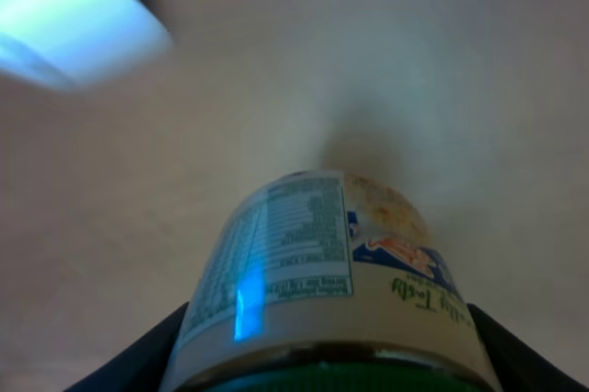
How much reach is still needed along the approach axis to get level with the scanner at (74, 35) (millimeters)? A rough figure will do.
136
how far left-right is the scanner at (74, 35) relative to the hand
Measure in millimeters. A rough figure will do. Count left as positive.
145
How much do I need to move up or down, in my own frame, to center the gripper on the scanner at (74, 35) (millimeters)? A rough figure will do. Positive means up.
69
